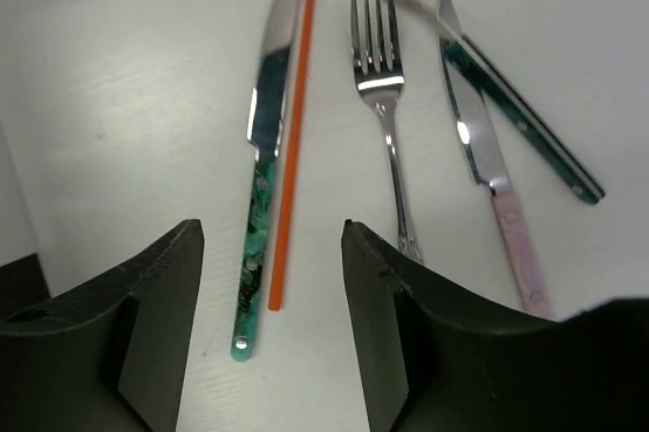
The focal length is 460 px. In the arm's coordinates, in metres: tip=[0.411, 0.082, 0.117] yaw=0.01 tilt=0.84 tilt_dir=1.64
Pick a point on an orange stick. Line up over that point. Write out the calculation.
Orange stick: at (291, 168)
Going straight down, the gripper lands at: (287, 199)
Error right in the image ≈ 0.002 m
Error up in the image ≈ 0.017 m
Image right, in the arm's axes = (cos(yaw), sin(yaw)) = (cos(0.01), sin(0.01)) = (1.000, 0.010)
Image up, in the arm's axes = (-sin(yaw), cos(yaw)) = (-0.010, 1.000)
Move = error right * image right + error up * image up = 0.002 * (1.000, 0.010) + 0.017 * (-0.010, 1.000) = (0.002, 0.017) m
Goal = tip + move = (0.411, 0.082) + (0.002, 0.017) = (0.413, 0.099) m
Distance to move = sqrt(0.002^2 + 0.017^2) = 0.017 m
Lined up already (within 0.02 m)? 0.017 < 0.02, so yes
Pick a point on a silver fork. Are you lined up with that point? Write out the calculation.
Silver fork: at (380, 83)
Going straight down, the gripper lands at: (287, 199)
Error right in the image ≈ 0.051 m
Error up in the image ≈ 0.062 m
Image right, in the arm's axes = (cos(yaw), sin(yaw)) = (cos(0.01), sin(0.01)) = (1.000, 0.010)
Image up, in the arm's axes = (-sin(yaw), cos(yaw)) = (-0.010, 1.000)
Move = error right * image right + error up * image up = 0.051 * (1.000, 0.010) + 0.062 * (-0.010, 1.000) = (0.050, 0.063) m
Goal = tip + move = (0.411, 0.082) + (0.050, 0.063) = (0.461, 0.145) m
Distance to move = sqrt(0.050^2 + 0.063^2) = 0.080 m
Lined up (within 0.02 m)? 0.080 >= 0.02, so no
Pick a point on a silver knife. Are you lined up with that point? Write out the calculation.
Silver knife: at (267, 101)
Going straight down, the gripper lands at: (287, 199)
Error right in the image ≈ -0.010 m
Error up in the image ≈ 0.055 m
Image right, in the arm's axes = (cos(yaw), sin(yaw)) = (cos(0.01), sin(0.01)) = (1.000, 0.010)
Image up, in the arm's axes = (-sin(yaw), cos(yaw)) = (-0.010, 1.000)
Move = error right * image right + error up * image up = -0.010 * (1.000, 0.010) + 0.055 * (-0.010, 1.000) = (-0.011, 0.055) m
Goal = tip + move = (0.411, 0.082) + (-0.011, 0.055) = (0.400, 0.137) m
Distance to move = sqrt((-0.011)^2 + 0.055^2) = 0.056 m
Lined up (within 0.02 m)? 0.056 >= 0.02, so no
